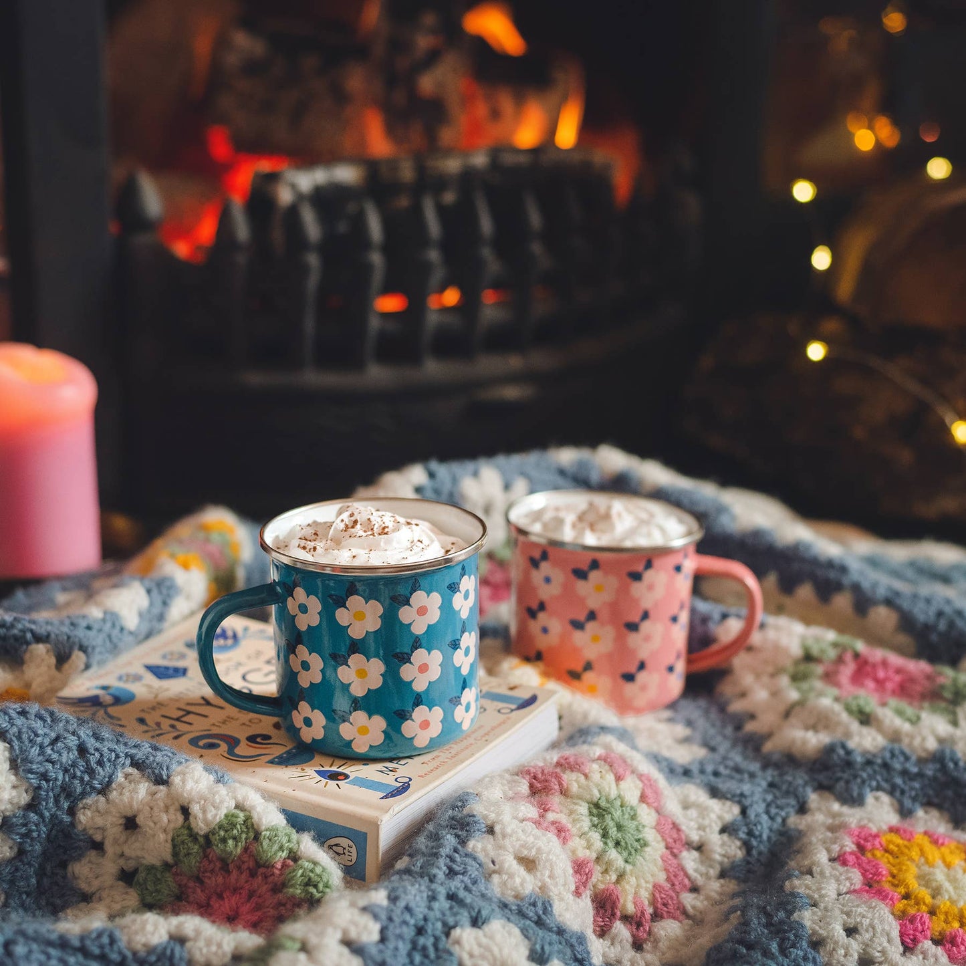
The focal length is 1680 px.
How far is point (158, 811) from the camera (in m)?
0.62
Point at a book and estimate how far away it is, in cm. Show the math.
Position in the image: (289, 765)
Edges: (73, 684), (548, 746)
Apparent span = √((548 - 73)² + (746 - 684)²) = 479 px
Real span ≈ 19.2 cm
Depth = focal length · real span / apparent span = 1680 · 19.2 / 479 = 67.3 cm
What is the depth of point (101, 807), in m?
0.62
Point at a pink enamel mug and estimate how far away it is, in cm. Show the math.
Position in the image: (616, 606)
Edges: (511, 565), (739, 650)
Apparent span = √((739 - 511)² + (650 - 565)²) = 243 px
Real span ≈ 11.0 cm
Depth = focal length · real span / apparent span = 1680 · 11.0 / 243 = 76.0 cm
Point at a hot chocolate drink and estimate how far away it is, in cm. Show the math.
Position in the image: (366, 538)
Edges: (277, 538), (464, 544)
Apparent span = √((464 - 277)² + (544 - 538)²) = 187 px
Real span ≈ 7.4 cm
Depth = focal length · real span / apparent span = 1680 · 7.4 / 187 = 66.5 cm
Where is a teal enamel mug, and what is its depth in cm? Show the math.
Position in the image: (367, 640)
Edges: (208, 683), (477, 610)
Apparent span = √((477 - 208)² + (683 - 610)²) = 279 px
Real span ≈ 10.8 cm
Depth = focal length · real span / apparent span = 1680 · 10.8 / 279 = 65.0 cm
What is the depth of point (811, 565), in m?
0.89
